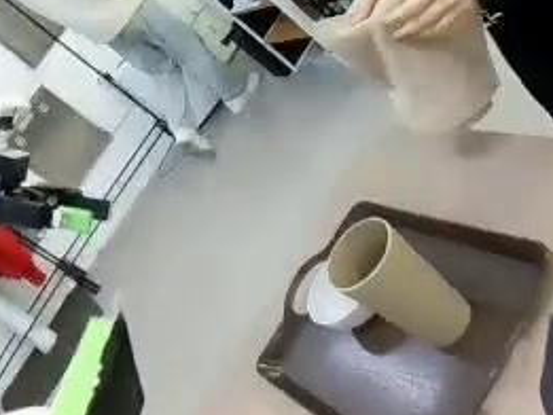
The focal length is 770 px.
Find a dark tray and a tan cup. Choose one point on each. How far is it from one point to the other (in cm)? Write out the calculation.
Dark tray: pixel (405, 397), depth ≈ 80.9 cm
Tan cup: pixel (376, 265), depth ≈ 80.7 cm
Difference in the image plane ≈ 15.7 cm
Depth difference = 80.9 - 80.7 = 0.2 cm
Distance = sqrt(difference in the image plane^2 + depth difference^2) = sqrt(15.7^2 + 0.2^2) = 15.7 cm
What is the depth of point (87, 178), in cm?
412.4
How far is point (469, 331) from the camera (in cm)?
80.6
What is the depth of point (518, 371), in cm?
72.8
